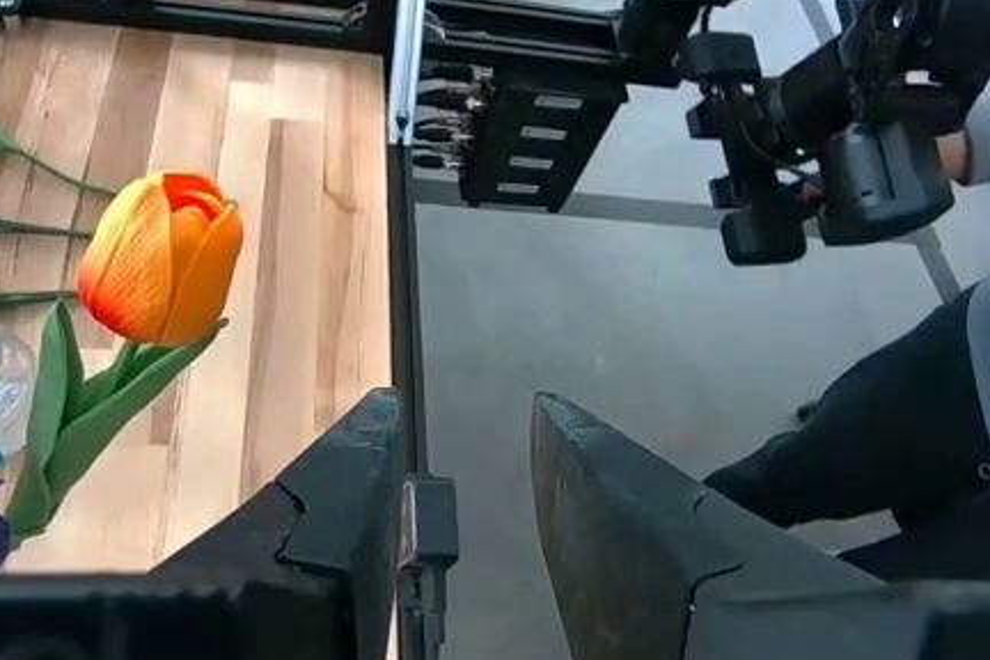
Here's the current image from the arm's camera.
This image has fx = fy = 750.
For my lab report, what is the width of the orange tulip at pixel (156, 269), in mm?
31 millimetres.

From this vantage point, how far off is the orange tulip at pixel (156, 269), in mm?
164 millimetres.

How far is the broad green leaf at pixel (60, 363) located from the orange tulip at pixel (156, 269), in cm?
5.1 centimetres.

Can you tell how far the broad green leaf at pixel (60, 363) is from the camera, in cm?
19.3 centimetres.

